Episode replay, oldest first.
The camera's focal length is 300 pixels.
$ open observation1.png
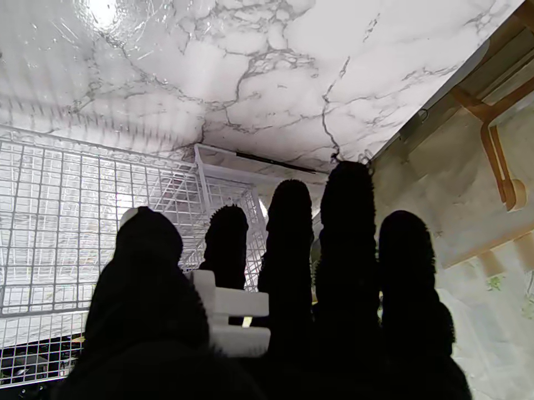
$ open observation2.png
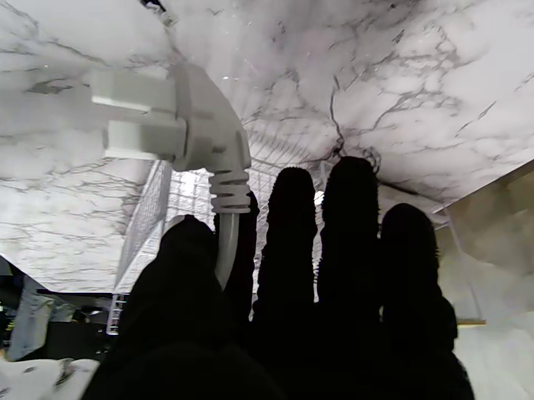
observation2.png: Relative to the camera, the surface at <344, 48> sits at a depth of 8.9 inches.
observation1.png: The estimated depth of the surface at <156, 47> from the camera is 9.1 inches.
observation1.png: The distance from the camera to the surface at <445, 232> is 21.2 inches.
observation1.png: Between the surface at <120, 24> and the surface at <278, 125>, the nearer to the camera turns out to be the surface at <120, 24>.
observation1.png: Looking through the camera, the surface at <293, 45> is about 10.1 inches away.
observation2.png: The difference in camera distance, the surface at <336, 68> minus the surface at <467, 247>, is -15.8 inches.
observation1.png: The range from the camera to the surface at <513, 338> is 16.5 inches.
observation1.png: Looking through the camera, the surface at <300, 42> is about 10.2 inches away.
